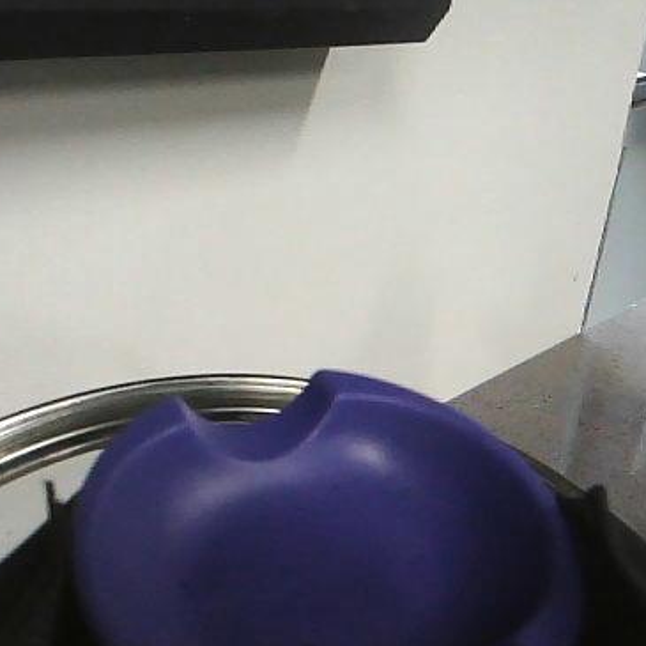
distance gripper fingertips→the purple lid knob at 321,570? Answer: 1.5 cm
